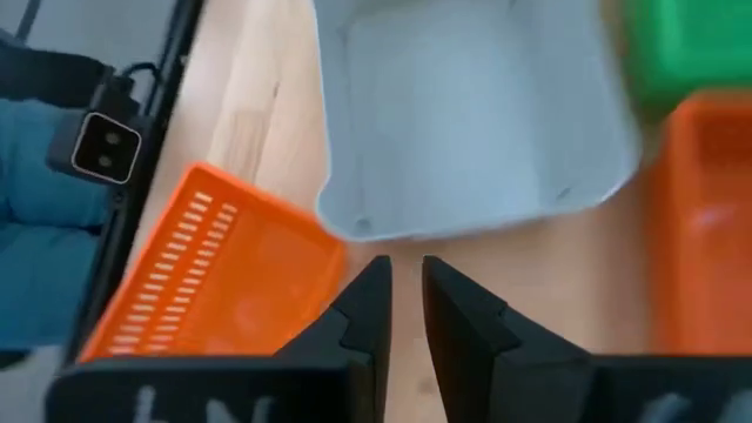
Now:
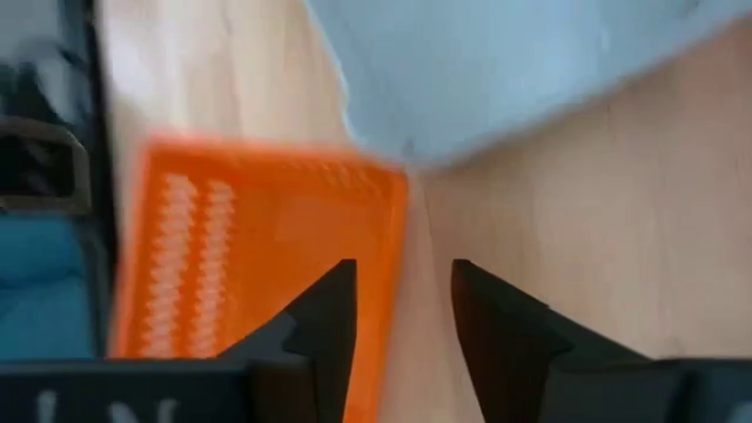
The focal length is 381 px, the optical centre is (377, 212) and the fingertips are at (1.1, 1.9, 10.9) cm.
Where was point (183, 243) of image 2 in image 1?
[190, 236]
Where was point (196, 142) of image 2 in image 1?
[225, 177]
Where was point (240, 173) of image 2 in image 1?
[245, 205]
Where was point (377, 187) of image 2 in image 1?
[325, 245]
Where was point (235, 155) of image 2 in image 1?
[247, 192]
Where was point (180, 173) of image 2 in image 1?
[206, 189]
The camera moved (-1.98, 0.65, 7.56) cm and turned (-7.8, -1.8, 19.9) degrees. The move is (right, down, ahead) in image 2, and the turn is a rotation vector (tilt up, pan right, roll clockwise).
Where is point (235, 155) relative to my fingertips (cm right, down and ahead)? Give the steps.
Match in image 1: (247, 192)
Lens distortion: small
Without the rotation = (247, 192) rotated by (7.8, 1.8, -19.9) degrees = (251, 185)
Disparity in y = 185 − 155 = 30 px
Pixels from centre = 185 − 212 = -27 px
Depth = (focal length × move down − pixels from centre × move ahead) ÷ disparity = (381 × 0.65 − (-27) × 7.56) ÷ 30 = (247.65 − (-204.12)) ÷ 30 = 451.77 ÷ 30 = 15.1 cm
Right of the camera = (x − centre x) × depth ÷ focal length = (235 − 377) × 15.1 ÷ 381 = -5.6 cm
Down from the camera = (y − centre y) × depth ÷ focal length = (155 − 212) × 15.1 ÷ 381 = -2.3 cm
From the fingertips = (right, down, depth) − fingertips = (-5.6, -2.3, 15.1) − (1.1, 1.9, 10.9) = (-6.7, -4.2, 4.2) cm
Would the fingertips close on that exact spot? no
